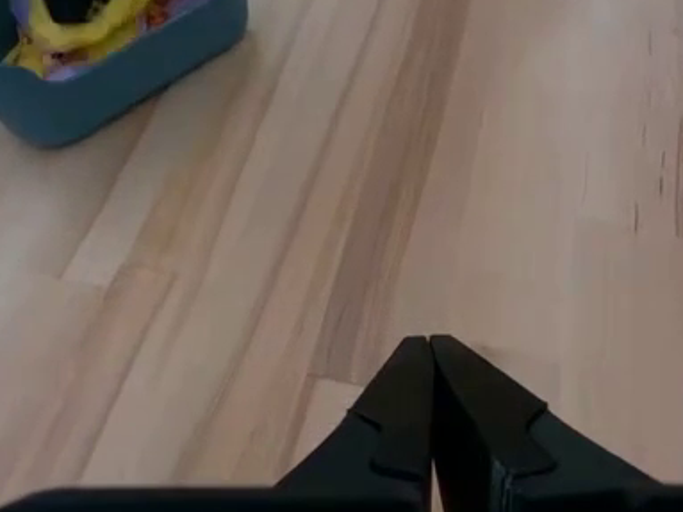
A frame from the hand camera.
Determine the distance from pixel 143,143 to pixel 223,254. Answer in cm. around 8.1 cm
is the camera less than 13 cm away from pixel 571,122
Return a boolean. false
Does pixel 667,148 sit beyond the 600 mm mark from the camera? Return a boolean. false
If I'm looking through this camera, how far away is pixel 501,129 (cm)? around 27.3 cm
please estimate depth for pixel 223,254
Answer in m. around 0.248 m
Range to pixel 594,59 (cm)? around 29.2 cm
